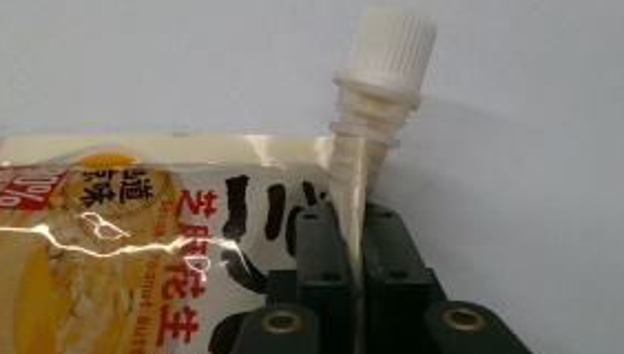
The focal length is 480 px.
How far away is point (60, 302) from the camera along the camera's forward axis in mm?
94

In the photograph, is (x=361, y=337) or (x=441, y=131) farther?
(x=441, y=131)

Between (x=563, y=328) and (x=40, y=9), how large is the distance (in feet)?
0.638

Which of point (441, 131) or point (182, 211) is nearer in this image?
point (182, 211)

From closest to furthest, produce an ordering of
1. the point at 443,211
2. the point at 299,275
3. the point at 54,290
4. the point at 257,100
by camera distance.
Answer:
the point at 299,275
the point at 54,290
the point at 443,211
the point at 257,100

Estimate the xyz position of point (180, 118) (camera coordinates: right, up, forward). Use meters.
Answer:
(-0.039, 0.017, 0.144)

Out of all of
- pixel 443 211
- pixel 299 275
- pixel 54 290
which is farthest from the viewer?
pixel 443 211

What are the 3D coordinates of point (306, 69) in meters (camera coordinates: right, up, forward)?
(-0.002, 0.033, 0.151)

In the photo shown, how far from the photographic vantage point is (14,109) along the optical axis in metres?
0.151

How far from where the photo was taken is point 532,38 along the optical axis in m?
0.151

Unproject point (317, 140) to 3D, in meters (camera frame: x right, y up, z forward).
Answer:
(0.001, 0.008, 0.108)

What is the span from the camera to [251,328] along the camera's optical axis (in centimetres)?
6.5

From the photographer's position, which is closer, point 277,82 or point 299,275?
point 299,275

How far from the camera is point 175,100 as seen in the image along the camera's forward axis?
148mm

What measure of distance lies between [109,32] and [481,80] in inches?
4.87

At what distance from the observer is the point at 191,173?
11.6 cm

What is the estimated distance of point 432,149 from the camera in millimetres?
131

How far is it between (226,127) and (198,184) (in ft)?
0.107

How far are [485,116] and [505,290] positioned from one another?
0.168 ft

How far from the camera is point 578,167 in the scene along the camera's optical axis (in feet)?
0.409

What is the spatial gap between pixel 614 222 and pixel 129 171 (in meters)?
0.118

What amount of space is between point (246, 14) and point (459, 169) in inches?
3.55

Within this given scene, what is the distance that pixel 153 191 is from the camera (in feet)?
0.361
